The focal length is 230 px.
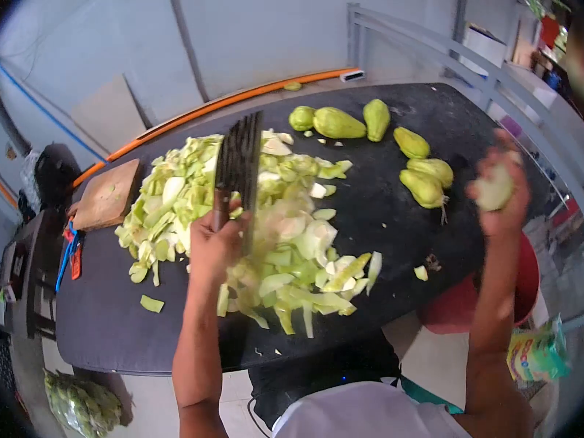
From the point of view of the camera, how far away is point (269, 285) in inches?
14.88

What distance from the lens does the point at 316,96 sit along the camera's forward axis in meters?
0.719

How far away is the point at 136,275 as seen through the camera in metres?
0.413

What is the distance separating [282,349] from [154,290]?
0.982ft

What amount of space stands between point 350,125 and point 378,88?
1.221 ft

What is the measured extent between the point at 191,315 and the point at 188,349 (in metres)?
0.062

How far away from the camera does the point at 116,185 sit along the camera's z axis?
1.815 ft

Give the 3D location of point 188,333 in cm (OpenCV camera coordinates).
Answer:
(-15.0, 16.8, 27.0)

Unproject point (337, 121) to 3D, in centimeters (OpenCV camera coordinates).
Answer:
(11.4, -24.5, 51.9)

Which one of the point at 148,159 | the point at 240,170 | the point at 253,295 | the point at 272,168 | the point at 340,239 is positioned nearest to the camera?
the point at 240,170

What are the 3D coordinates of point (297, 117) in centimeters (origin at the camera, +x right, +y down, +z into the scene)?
(1.4, -27.3, 56.4)

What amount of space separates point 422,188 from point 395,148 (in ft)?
0.688

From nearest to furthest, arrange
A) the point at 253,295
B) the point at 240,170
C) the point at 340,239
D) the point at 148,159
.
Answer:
the point at 240,170 < the point at 253,295 < the point at 340,239 < the point at 148,159

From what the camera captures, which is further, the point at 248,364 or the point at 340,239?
the point at 340,239

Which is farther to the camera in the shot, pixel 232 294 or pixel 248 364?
pixel 232 294

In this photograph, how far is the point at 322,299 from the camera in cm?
36.1

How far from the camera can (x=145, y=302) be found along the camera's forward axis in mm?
383

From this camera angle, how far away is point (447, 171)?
0.419 m

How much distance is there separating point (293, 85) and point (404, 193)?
4.753 feet

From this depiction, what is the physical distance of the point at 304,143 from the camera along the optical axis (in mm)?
583

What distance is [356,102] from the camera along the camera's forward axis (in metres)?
0.712

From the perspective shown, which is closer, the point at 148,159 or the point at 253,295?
the point at 253,295

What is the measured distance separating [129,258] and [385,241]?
0.589 metres
